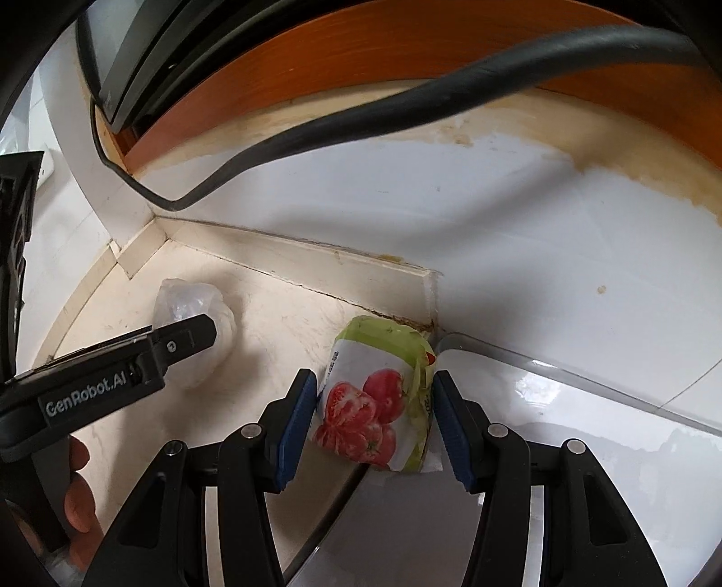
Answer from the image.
[INFO] distance camera to the spot at x=248, y=230 (centimetres): 20
[INFO] estimated 3D distance, the spot at x=258, y=474 to the green carton near x=379, y=398 (centimetres): 6
[INFO] camera proximity the green carton near x=379, y=398 vs the spot at x=258, y=474: spot at x=258, y=474
[INFO] distance between the spot at x=248, y=230 and the spot at x=306, y=315 (centimetres): 8
[INFO] camera depth of the spot at x=549, y=348 (centimetres): 13
[INFO] camera-to-spot at x=306, y=315 distance (centimetres): 20
[INFO] the spot at x=215, y=476 distance from lens (centimetres): 6
